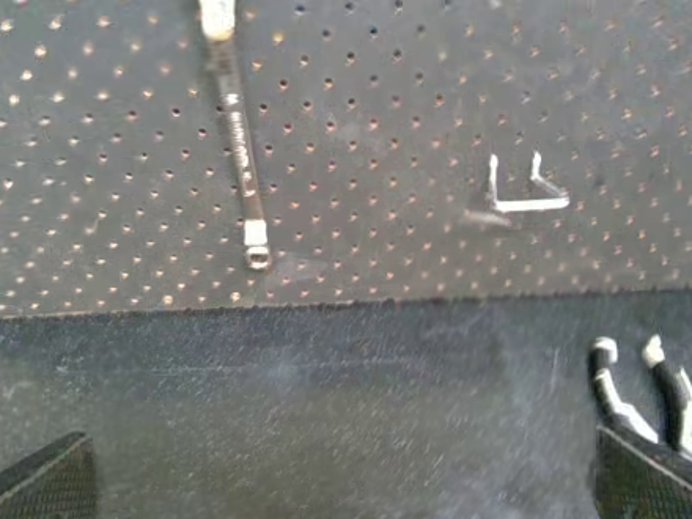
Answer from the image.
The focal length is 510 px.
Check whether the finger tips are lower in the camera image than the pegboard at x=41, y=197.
Yes.

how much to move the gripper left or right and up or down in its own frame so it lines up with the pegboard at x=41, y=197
Move 20.5cm to the left and 2.7cm down.

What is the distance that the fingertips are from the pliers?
Approximately 33.1cm.

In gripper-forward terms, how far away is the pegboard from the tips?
About 23.3cm along the axis.

